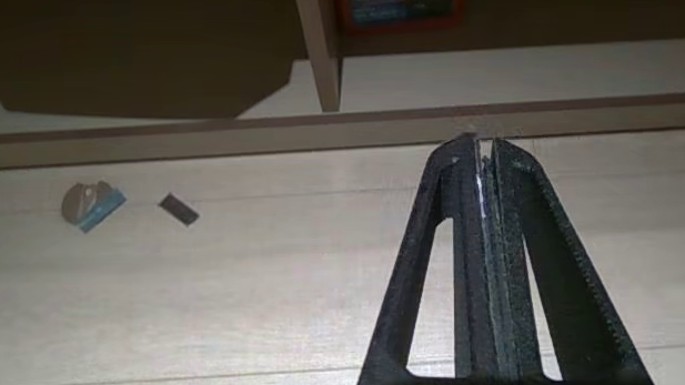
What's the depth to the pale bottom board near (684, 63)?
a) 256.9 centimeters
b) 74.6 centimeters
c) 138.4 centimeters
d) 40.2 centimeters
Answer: b
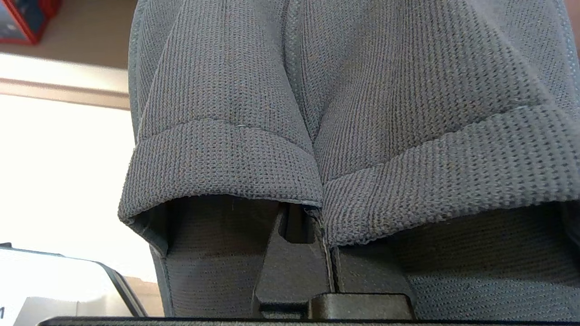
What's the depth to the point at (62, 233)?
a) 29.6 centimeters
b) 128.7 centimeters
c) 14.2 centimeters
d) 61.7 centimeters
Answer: d
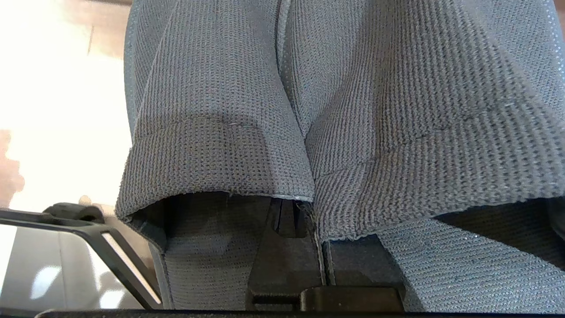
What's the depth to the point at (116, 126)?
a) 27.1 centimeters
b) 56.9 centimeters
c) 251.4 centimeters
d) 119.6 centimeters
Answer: b
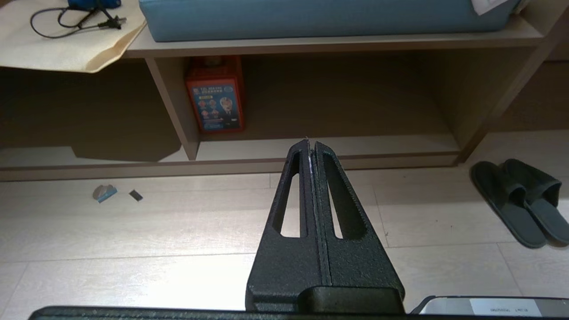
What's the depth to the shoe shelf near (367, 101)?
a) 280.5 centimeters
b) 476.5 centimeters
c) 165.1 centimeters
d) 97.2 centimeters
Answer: d
